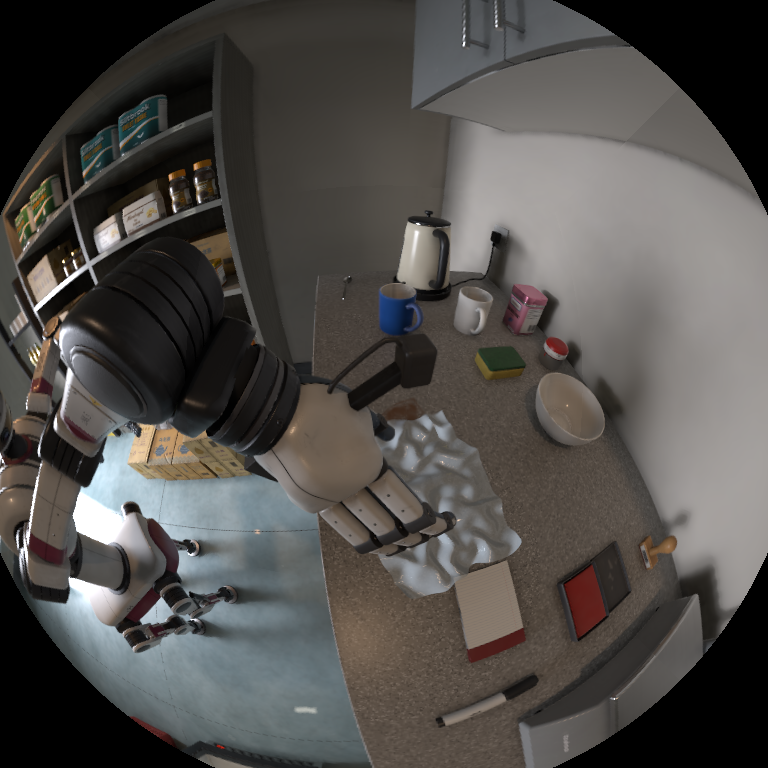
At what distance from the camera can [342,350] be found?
1.702 ft

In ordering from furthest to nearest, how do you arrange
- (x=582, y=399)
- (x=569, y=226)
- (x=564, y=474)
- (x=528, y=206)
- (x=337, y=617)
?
(x=528, y=206) > (x=569, y=226) > (x=582, y=399) > (x=564, y=474) > (x=337, y=617)

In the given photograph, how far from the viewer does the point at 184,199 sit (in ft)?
1.705

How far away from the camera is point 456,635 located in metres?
0.186

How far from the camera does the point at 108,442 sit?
45.21 inches

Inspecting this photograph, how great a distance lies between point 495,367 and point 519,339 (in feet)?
0.659

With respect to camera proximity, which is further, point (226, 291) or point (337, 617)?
point (226, 291)

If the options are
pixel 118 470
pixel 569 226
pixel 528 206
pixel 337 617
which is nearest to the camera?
pixel 337 617

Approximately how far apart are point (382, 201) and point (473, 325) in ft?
2.989

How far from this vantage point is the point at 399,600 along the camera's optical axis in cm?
22.3

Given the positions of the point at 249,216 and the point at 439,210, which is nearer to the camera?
the point at 249,216

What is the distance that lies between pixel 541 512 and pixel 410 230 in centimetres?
67.7

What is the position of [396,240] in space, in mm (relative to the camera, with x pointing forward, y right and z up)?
(1181, 66, 753)

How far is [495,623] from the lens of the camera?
186 millimetres

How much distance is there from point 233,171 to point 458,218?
3.125 feet

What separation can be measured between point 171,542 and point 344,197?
64.25 inches

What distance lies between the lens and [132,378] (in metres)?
0.058

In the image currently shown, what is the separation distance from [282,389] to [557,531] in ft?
1.329

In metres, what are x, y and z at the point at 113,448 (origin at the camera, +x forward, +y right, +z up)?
(1.128, -2.155, -0.514)

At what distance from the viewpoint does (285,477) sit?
4.74 inches

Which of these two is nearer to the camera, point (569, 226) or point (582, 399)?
point (582, 399)

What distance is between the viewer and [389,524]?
150 mm

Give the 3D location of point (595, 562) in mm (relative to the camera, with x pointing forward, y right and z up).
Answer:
(218, 323, -272)
